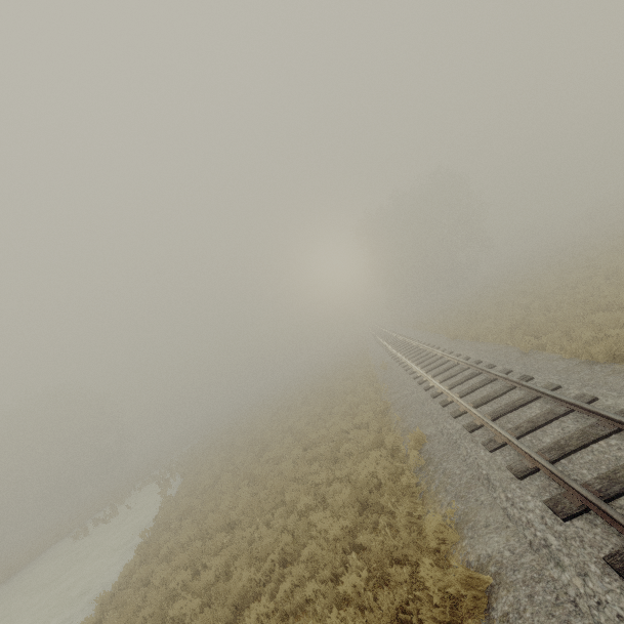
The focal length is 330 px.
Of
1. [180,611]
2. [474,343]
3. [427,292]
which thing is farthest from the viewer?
[427,292]

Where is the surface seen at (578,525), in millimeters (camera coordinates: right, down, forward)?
(3688, 2951, 4487)

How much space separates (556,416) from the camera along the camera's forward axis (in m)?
6.96

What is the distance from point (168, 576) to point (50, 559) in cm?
2410

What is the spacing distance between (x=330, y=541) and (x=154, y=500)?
2365 centimetres

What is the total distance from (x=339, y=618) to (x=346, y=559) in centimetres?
161

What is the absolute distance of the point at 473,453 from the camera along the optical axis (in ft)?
24.4

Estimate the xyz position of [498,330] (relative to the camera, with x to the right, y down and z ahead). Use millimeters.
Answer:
(9548, 957, 16679)

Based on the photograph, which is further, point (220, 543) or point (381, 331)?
point (381, 331)

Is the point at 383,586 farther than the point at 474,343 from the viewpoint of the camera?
No

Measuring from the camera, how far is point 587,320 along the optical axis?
12.1 m

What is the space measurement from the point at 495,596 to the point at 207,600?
724 cm

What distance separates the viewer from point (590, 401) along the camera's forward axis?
6861mm

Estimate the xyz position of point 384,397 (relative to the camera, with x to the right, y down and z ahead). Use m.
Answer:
(3.75, 4.39, 16.80)

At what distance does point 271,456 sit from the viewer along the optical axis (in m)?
16.6

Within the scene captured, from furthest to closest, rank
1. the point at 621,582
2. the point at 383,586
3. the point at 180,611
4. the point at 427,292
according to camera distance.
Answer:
the point at 427,292
the point at 180,611
the point at 383,586
the point at 621,582

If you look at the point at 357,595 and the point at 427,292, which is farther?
the point at 427,292

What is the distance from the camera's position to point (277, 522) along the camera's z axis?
10.3 m
